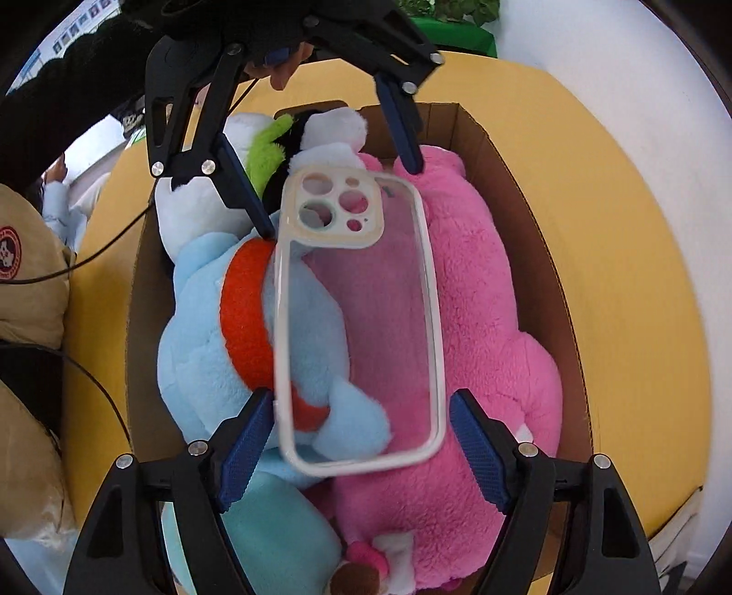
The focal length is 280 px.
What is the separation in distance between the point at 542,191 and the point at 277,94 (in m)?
0.480

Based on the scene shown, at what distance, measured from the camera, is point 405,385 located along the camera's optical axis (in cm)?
12.6

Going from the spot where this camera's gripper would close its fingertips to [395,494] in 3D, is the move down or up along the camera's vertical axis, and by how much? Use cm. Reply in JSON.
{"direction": "down", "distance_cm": 4.8}

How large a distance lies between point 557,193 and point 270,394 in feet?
1.273

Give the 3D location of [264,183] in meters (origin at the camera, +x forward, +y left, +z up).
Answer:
(0.156, 0.063, 0.082)

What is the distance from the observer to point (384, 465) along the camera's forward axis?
0.110 meters

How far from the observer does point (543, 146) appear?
0.316m

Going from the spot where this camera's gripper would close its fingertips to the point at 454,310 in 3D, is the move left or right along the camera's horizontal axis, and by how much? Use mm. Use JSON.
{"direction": "right", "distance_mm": 45}

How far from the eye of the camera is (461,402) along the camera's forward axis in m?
0.102

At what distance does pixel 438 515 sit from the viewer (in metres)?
0.103

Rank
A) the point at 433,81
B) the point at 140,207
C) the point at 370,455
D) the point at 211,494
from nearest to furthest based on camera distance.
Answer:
the point at 211,494
the point at 370,455
the point at 140,207
the point at 433,81

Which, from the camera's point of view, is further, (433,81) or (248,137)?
(433,81)

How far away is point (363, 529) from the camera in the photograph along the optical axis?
114 millimetres

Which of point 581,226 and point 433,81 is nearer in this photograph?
point 581,226

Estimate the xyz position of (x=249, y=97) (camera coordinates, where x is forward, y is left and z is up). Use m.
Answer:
(0.397, 0.226, 0.427)

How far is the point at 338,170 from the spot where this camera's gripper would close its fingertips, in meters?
0.113

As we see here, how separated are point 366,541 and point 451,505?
0.049 m

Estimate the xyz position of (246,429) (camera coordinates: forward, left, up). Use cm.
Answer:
(8.4, 4.0, -3.9)

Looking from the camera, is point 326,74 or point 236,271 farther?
point 326,74

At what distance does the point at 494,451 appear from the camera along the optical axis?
72 millimetres

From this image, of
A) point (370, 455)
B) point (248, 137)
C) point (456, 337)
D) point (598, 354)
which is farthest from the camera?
point (598, 354)

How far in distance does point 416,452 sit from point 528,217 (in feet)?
0.575

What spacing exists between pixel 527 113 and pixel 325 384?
22.06 inches

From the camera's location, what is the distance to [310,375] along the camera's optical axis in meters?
0.115

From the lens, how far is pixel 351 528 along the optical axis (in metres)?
0.119

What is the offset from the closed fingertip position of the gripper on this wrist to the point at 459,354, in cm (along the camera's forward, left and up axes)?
(0.4, -4.6, 1.6)

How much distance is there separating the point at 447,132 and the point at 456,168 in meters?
0.072
